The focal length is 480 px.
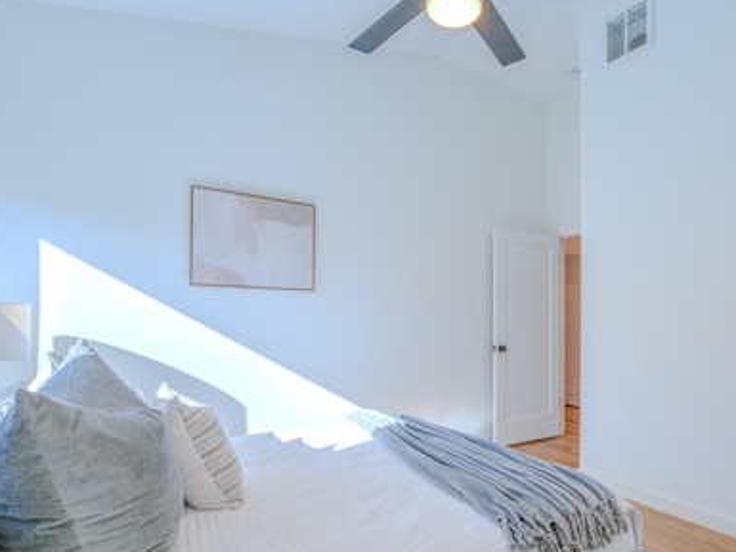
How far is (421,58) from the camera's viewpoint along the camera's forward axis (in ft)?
13.4

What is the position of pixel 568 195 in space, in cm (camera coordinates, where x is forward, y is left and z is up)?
(432, -190, 74)

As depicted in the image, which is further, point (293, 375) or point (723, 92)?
point (293, 375)

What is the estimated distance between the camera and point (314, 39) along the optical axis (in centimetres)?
369

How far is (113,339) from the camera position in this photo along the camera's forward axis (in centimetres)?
309

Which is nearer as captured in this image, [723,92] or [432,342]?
[723,92]

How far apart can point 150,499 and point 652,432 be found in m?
2.71

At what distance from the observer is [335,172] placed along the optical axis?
372 centimetres

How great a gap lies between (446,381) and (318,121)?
88.6 inches

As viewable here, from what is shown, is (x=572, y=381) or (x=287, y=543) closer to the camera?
(x=287, y=543)

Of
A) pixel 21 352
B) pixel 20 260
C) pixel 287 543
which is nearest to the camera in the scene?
pixel 287 543

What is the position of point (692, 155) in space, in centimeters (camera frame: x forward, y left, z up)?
(251, -185, 68)

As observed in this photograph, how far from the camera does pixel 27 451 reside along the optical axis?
3.39ft

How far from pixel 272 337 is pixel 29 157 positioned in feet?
5.30

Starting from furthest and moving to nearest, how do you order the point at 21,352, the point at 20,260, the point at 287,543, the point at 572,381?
the point at 572,381
the point at 20,260
the point at 21,352
the point at 287,543

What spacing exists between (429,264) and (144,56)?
90.2 inches

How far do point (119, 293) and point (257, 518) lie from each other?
6.90 ft

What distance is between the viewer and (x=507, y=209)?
4.36 m

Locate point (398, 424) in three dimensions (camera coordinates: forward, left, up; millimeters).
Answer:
(2230, -160, -716)

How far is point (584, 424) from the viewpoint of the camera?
3109 millimetres

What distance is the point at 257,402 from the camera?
3.33m

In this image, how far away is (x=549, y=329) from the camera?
4337mm

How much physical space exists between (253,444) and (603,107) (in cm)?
296
